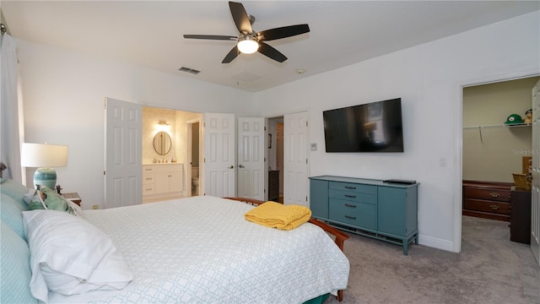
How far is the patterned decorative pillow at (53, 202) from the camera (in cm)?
156.1
